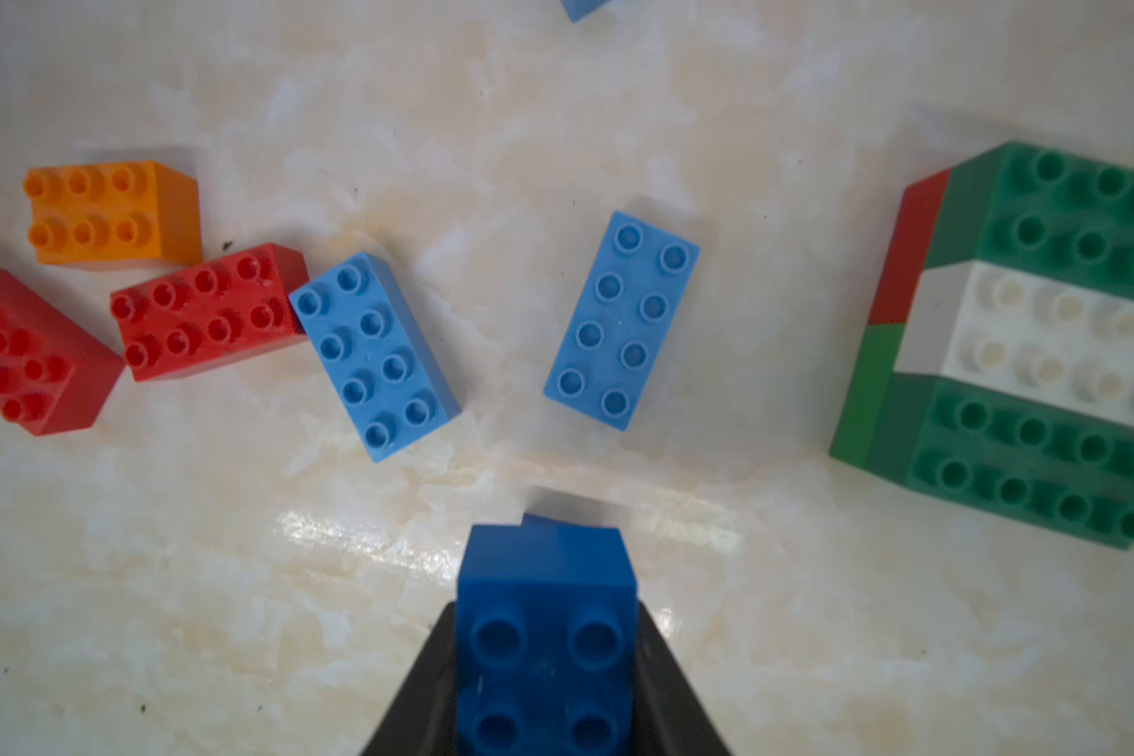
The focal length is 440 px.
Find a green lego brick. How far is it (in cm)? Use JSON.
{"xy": [1026, 460], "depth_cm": 13.0}
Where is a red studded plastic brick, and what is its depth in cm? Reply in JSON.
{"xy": [211, 315], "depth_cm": 16.1}
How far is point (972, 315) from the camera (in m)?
0.129
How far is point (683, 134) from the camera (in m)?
0.168
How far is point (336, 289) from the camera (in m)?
0.157
